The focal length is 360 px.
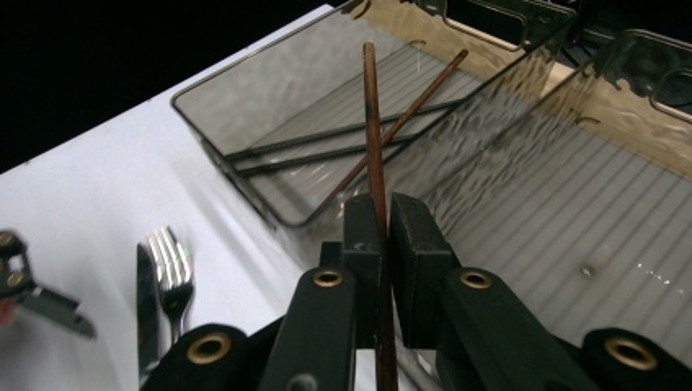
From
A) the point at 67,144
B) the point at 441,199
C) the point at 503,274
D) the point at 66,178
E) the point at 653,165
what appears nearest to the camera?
the point at 441,199

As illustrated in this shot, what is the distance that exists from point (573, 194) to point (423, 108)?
13.6cm

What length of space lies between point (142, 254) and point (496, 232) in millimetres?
255

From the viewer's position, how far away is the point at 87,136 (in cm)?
35.9

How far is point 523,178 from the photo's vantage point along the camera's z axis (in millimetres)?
264

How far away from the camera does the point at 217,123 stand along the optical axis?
0.28 meters

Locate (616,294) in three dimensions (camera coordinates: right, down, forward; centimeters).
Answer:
(16.0, 5.9, 20.8)

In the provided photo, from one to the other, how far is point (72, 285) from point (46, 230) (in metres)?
0.07

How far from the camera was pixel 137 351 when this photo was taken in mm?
221

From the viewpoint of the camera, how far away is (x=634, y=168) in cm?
25.7

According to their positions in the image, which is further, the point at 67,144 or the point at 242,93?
the point at 67,144

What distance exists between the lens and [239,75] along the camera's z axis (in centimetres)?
27.4

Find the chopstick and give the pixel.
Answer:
(371,123)

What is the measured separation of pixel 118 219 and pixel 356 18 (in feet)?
0.88

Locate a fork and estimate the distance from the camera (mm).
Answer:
(167, 263), 258 mm

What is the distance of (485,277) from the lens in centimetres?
6.8

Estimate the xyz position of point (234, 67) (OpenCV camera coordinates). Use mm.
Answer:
(-84, -97, 267)

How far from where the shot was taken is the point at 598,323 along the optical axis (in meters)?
0.20

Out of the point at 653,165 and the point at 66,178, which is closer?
the point at 653,165
